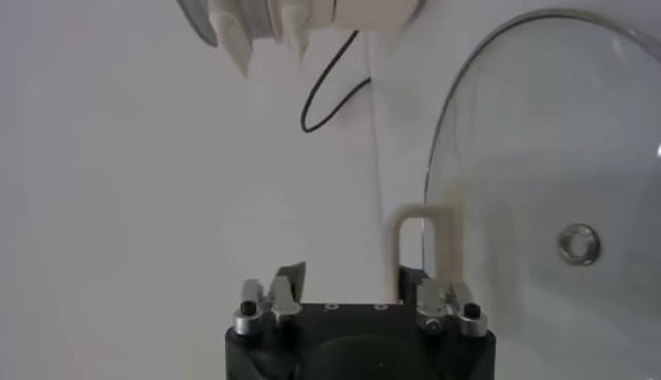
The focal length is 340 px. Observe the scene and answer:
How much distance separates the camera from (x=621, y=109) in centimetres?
13.3

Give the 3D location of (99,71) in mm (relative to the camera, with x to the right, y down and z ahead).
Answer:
(-408, -210, 590)

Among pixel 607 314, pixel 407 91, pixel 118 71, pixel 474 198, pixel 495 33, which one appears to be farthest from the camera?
pixel 118 71

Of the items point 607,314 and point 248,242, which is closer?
point 607,314

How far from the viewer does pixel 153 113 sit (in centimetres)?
59.3

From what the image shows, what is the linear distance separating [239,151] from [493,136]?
0.464m

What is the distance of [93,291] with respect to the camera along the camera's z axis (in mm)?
590

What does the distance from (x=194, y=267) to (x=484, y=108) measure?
1.760 feet

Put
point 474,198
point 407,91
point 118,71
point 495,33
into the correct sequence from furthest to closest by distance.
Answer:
point 118,71
point 407,91
point 474,198
point 495,33

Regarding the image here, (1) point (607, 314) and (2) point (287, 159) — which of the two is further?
(2) point (287, 159)

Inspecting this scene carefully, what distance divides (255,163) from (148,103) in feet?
0.709

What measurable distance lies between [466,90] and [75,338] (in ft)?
2.370

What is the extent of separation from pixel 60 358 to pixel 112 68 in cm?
51.3

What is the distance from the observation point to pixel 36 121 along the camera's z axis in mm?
588

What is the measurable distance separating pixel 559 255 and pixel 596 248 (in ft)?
0.071

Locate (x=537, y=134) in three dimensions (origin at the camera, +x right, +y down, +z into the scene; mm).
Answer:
(108, -30, 178)

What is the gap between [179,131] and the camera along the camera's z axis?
0.594m

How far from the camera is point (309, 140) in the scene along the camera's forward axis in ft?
1.973

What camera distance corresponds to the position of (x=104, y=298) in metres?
0.590

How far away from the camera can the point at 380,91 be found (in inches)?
21.44

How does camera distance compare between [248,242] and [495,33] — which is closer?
[495,33]

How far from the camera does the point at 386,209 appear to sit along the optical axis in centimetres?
56.7

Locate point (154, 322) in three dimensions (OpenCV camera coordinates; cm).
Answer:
(-31.2, 22.9, 59.0)
